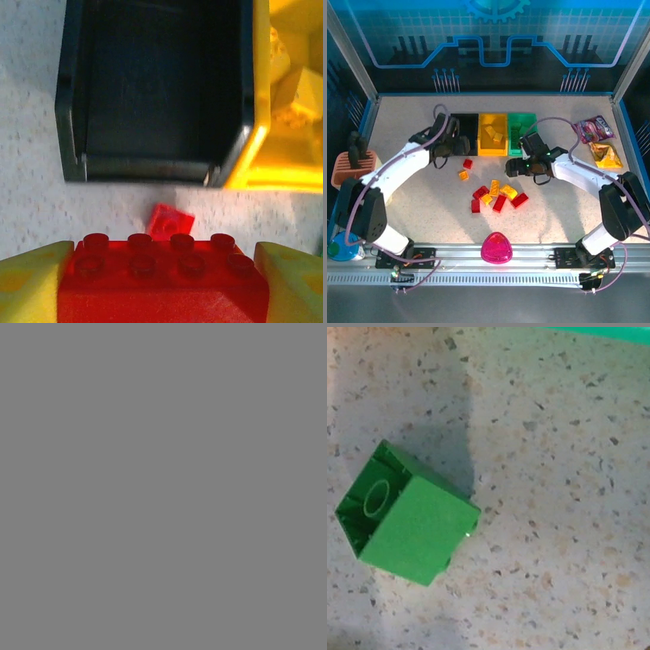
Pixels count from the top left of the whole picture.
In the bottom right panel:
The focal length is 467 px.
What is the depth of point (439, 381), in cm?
16.4
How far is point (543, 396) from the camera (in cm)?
15.6
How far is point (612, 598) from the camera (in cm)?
15.1
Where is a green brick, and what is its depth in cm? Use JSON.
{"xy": [408, 514], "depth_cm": 13.7}
